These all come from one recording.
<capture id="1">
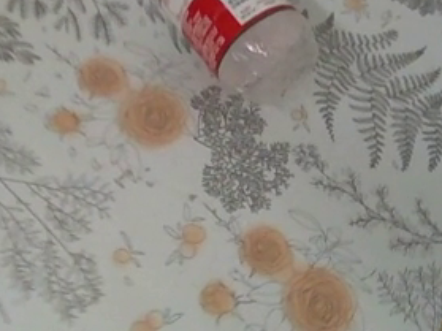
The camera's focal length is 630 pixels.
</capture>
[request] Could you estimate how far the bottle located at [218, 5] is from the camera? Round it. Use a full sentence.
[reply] In camera coordinates, the bottle located at [218, 5] has a depth of 35cm.
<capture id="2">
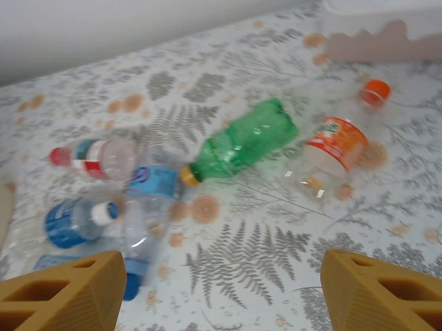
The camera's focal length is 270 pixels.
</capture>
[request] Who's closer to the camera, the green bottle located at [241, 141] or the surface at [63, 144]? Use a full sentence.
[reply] Of the surface at [63, 144] and the green bottle located at [241, 141], the one nearer the lens is the green bottle located at [241, 141].
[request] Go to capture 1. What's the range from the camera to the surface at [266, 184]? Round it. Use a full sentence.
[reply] By my estimate, the surface at [266, 184] is 38cm from the camera.
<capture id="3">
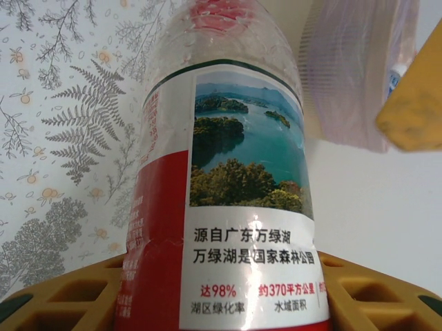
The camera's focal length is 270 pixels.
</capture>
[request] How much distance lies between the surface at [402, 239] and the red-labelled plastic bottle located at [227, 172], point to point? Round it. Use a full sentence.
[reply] In the real scene, the surface at [402, 239] and the red-labelled plastic bottle located at [227, 172] are separated by 73cm, point to point.
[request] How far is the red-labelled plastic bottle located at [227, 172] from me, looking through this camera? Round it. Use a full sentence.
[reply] In camera coordinates, the red-labelled plastic bottle located at [227, 172] has a depth of 6cm.
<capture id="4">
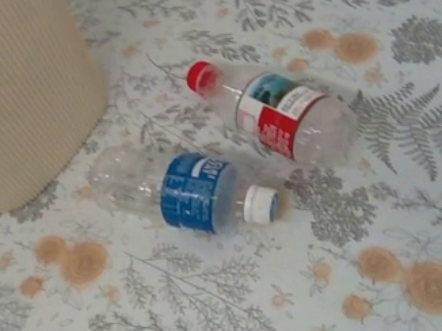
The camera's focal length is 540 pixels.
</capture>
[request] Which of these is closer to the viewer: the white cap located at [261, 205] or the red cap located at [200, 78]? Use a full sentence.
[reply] Comparing how far the white cap located at [261, 205] and the red cap located at [200, 78] are from the camera, the nearer is the white cap.
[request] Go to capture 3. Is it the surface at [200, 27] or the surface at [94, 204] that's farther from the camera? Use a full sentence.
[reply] Comparing how far the surface at [200, 27] and the surface at [94, 204] are from the camera, the farther is the surface at [94, 204].
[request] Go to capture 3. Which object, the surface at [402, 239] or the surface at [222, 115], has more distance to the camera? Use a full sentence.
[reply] For the surface at [402, 239] versus the surface at [222, 115], the deeper object is the surface at [402, 239].
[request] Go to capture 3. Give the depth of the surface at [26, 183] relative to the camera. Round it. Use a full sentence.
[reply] The surface at [26, 183] has a depth from the camera of 30cm.
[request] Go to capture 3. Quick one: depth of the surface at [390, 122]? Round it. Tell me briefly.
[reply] The camera depth at the surface at [390, 122] is 10cm.
